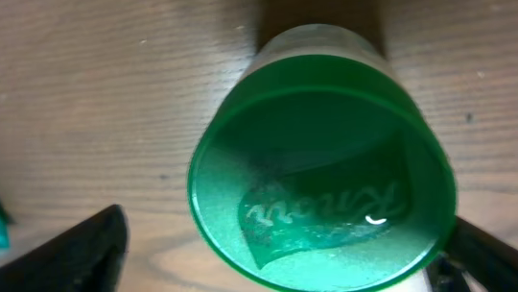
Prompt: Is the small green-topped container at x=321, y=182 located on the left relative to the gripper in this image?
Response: no

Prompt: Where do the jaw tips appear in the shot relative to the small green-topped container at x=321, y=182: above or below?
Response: below

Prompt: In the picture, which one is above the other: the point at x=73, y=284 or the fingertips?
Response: the fingertips

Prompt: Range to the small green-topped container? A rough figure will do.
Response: 73 mm

